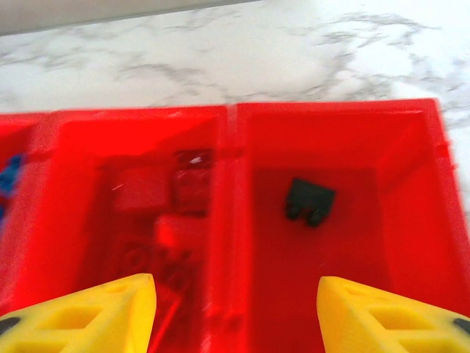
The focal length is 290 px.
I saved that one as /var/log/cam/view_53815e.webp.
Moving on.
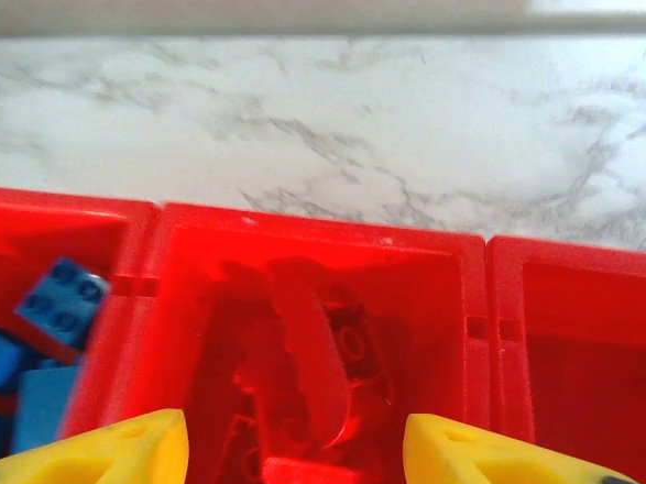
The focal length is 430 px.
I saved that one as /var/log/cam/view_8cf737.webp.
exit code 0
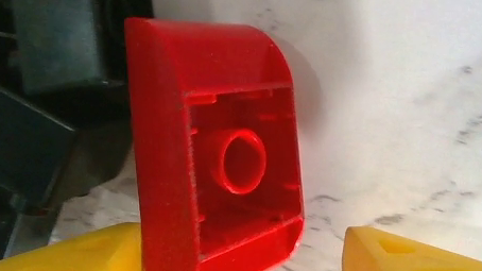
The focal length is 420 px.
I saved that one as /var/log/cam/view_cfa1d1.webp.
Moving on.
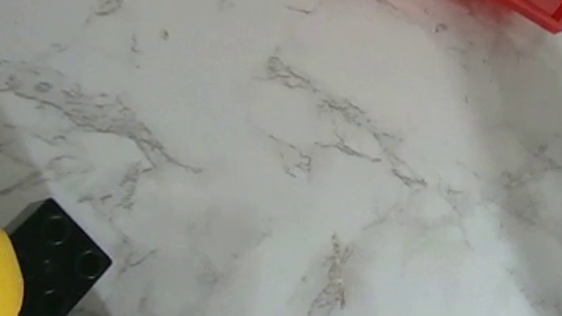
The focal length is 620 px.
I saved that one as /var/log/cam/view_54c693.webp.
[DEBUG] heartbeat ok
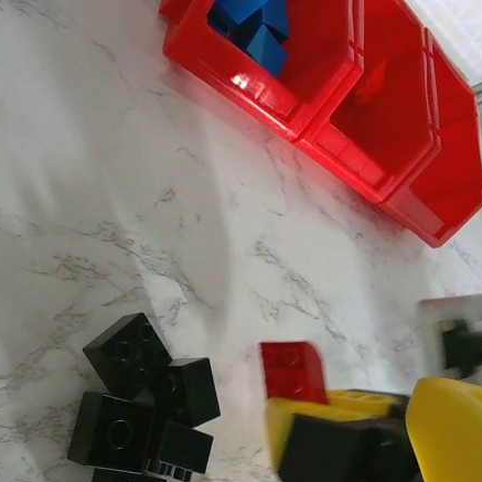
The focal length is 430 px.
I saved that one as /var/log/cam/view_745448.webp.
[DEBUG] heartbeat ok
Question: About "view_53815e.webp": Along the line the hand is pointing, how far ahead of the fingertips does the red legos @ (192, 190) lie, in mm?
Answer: 116 mm along the approach axis.

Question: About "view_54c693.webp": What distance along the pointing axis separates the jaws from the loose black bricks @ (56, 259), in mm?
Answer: About 73 mm along the axis.

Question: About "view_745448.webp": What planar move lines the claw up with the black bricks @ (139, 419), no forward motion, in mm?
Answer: 25 mm left and 94 mm down in the tool frame.

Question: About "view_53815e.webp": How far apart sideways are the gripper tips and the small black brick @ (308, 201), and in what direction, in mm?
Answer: Should be 49 mm right.

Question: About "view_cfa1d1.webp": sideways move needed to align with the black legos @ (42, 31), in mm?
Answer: Approximately 42 mm left.

